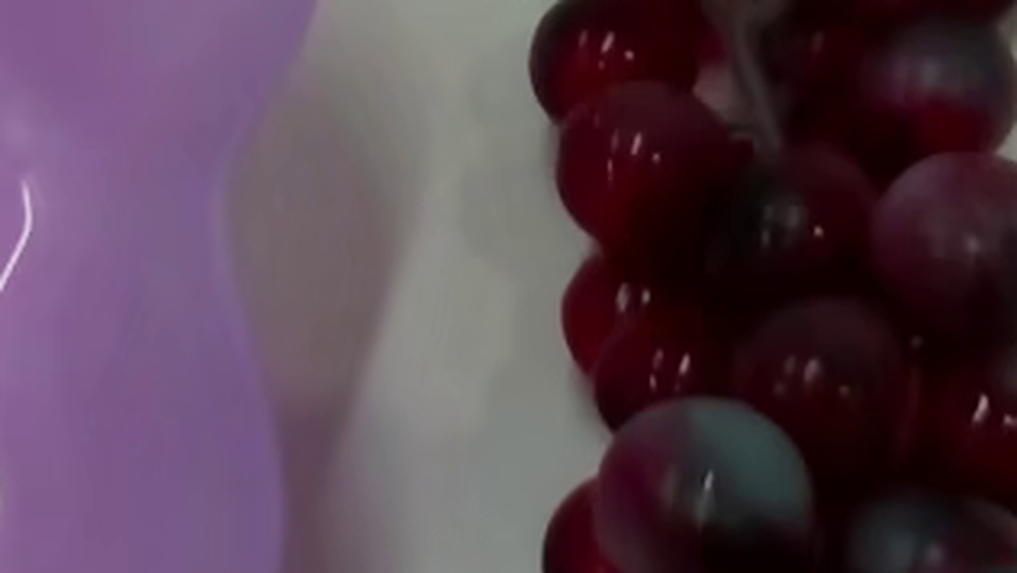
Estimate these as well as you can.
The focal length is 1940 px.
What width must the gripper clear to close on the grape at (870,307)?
around 0.6 inches
